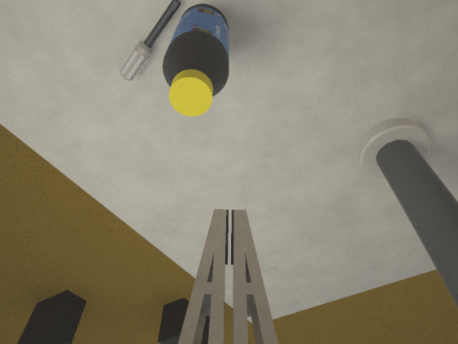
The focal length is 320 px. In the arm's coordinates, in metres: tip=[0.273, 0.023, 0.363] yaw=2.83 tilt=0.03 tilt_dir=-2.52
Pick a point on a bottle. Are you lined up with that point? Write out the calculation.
Bottle: at (197, 60)
Spot straight below the gripper: (228, 4)
Error right in the picture ≈ -0.022 m
Error up in the picture ≈ -0.009 m
Picture right, in the arm's axes = (cos(yaw), sin(yaw)) = (cos(2.83), sin(2.83)) = (-0.952, 0.307)
Picture up, in the arm's axes = (-sin(yaw), cos(yaw)) = (-0.307, -0.952)
Move = error right * picture right + error up * picture up = -0.022 * (-0.952, 0.307) + (-0.009) * (-0.307, -0.952) = (0.024, 0.002) m
New position = tip + move = (0.273, 0.023) + (0.024, 0.002) = (0.297, 0.025) m
Length of the move = sqrt(0.024^2 + 0.002^2) = 0.024 m
Lined up (within 0.02 m)? 0.024 >= 0.02, so no
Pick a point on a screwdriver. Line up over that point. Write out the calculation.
Screwdriver: at (145, 46)
Spot straight below the gripper: (228, 4)
Error right in the picture ≈ -0.088 m
Error up in the picture ≈ -0.038 m
Picture right, in the arm's axes = (cos(yaw), sin(yaw)) = (cos(2.83), sin(2.83)) = (-0.952, 0.307)
Picture up, in the arm's axes = (-sin(yaw), cos(yaw)) = (-0.307, -0.952)
Move = error right * picture right + error up * picture up = -0.088 * (-0.952, 0.307) + (-0.038) * (-0.307, -0.952) = (0.095, 0.009) m
New position = tip + move = (0.273, 0.023) + (0.095, 0.009) = (0.368, 0.032) m
Length of the move = sqrt(0.095^2 + 0.009^2) = 0.095 m
Lined up before moving (within 0.02 m)? 0.095 >= 0.02, so no
